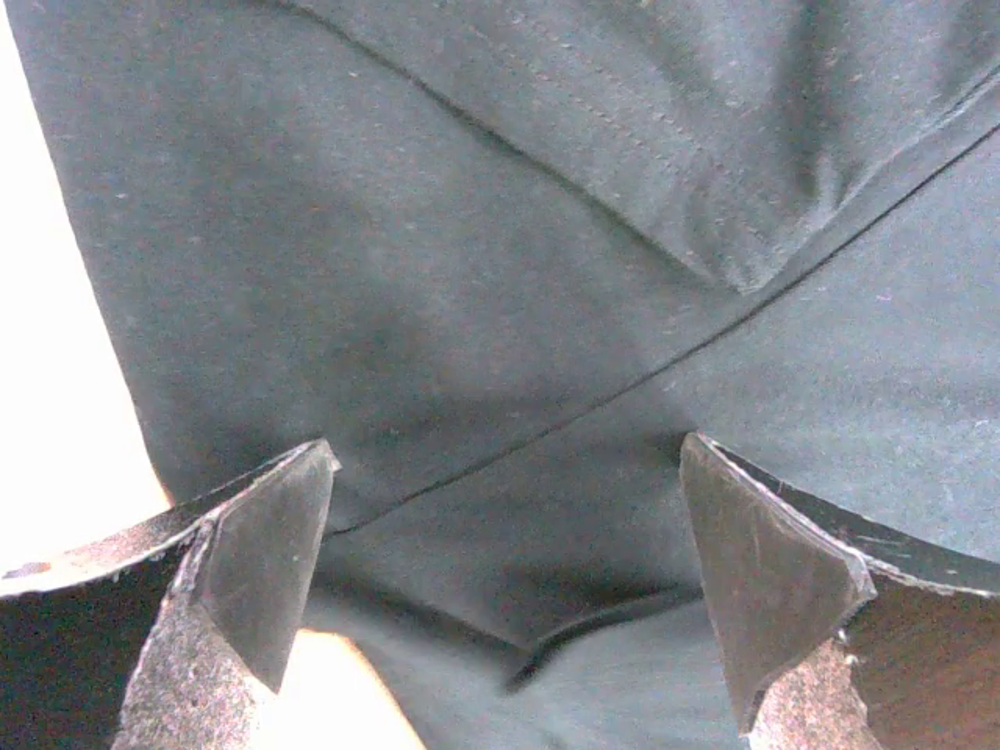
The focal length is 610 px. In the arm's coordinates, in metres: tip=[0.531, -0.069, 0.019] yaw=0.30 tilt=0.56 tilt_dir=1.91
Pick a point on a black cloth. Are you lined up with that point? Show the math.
Black cloth: at (494, 246)
Where the gripper would land: (501, 453)
Offset right in the image ~ -0.001 m
Offset up in the image ~ 0.050 m
Image right, in the arm's axes = (cos(yaw), sin(yaw)) = (cos(0.30), sin(0.30)) = (0.955, 0.296)
Image up, in the arm's axes = (-sin(yaw), cos(yaw)) = (-0.296, 0.955)
Move = offset right * image right + offset up * image up = -0.001 * (0.955, 0.296) + 0.050 * (-0.296, 0.955) = (-0.016, 0.047) m
New position = tip + move = (0.531, -0.069) + (-0.016, 0.047) = (0.515, -0.022) m
Distance to move = sqrt((-0.016)**2 + 0.047**2) = 0.050 m
Lined up (within 0.02 m)? 0.050 >= 0.02, so no
